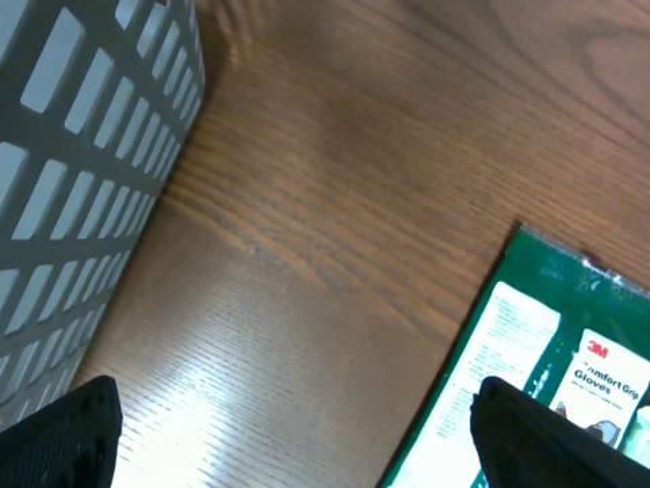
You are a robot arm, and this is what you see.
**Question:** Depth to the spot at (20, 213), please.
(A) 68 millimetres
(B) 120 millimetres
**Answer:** B

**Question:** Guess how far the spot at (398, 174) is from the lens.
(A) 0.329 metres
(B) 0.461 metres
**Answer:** A

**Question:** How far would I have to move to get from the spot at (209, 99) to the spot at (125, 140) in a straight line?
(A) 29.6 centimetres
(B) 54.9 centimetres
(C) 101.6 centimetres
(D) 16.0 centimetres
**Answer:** D

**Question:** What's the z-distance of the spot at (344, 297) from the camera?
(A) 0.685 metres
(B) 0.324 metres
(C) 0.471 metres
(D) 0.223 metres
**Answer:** B

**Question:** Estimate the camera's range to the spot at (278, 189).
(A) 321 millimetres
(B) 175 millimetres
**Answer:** A

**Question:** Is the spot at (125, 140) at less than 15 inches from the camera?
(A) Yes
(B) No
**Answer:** A

